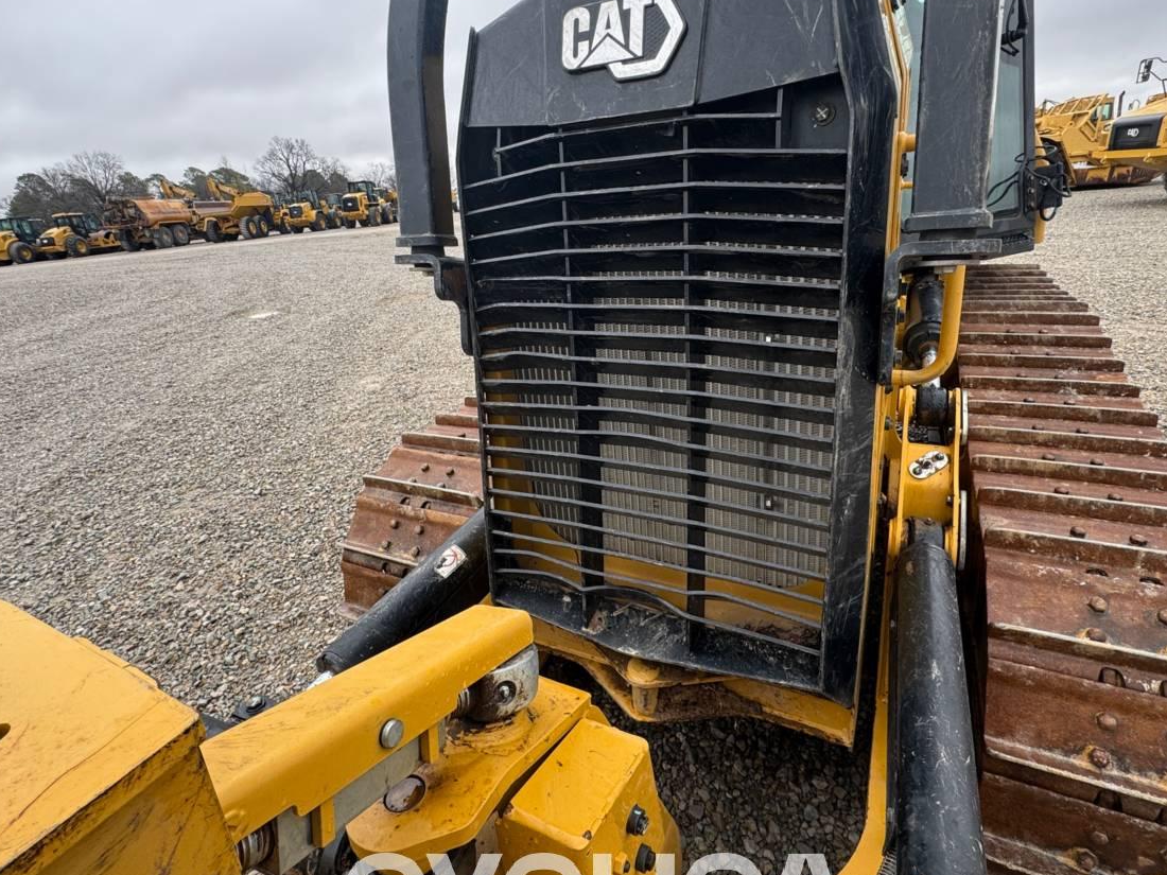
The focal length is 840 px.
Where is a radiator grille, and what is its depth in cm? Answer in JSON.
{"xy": [662, 380], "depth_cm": 170.9}
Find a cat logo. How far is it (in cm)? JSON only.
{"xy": [623, 35], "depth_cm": 153.5}
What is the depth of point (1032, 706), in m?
1.604
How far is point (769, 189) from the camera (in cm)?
150.0
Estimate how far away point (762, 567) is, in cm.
171.5
